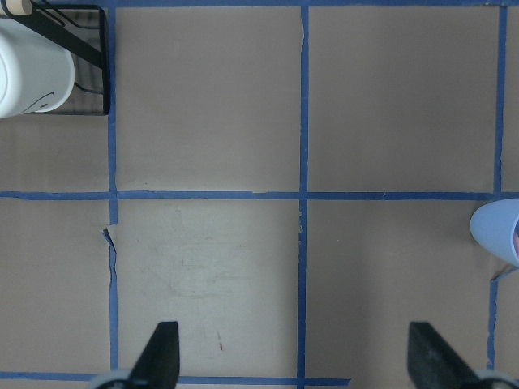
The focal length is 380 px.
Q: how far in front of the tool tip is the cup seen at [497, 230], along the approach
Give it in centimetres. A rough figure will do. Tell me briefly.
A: That'd be 24 centimetres.
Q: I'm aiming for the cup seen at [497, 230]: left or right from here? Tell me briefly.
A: Pretty sure it's right.
